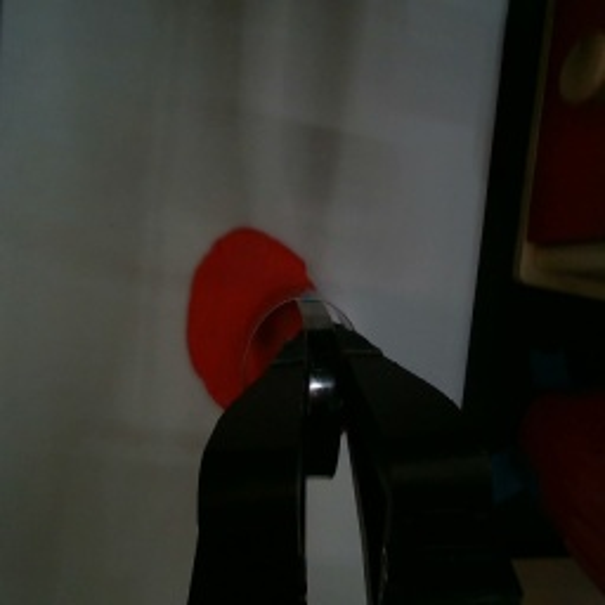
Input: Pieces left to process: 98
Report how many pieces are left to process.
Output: There are 98 pieces left to process.
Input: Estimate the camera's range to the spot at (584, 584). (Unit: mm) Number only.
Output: 231
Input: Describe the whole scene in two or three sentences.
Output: A black gripper holding a thin, clear, round-edged object reaches over a flat red shape on a pale surface. A dark strip runs along the right side of the surface, and beyond it are a dark red panel with a light-coloured round knob and wood-toned edging, plus another dark red object. The lighting is dim and the image is a little blurry.
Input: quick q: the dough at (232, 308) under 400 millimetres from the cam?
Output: Yes
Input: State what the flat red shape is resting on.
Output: The flat red shape is resting on a pale, whitish surface.
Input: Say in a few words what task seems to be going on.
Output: Cutting or shaping flattened red dough
